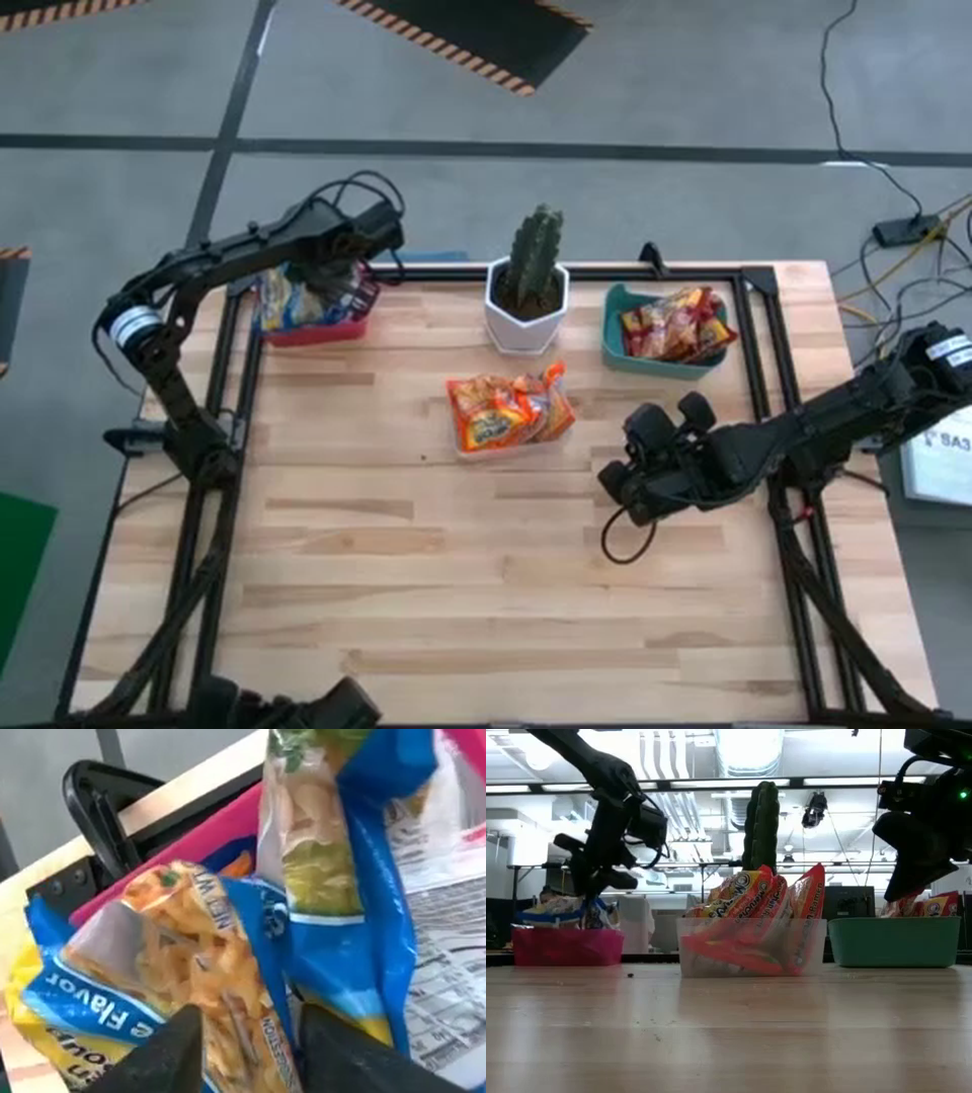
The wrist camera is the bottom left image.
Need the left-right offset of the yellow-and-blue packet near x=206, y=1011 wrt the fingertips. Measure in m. 0.011 m left to line up with the yellow-and-blue packet near x=206, y=1011.
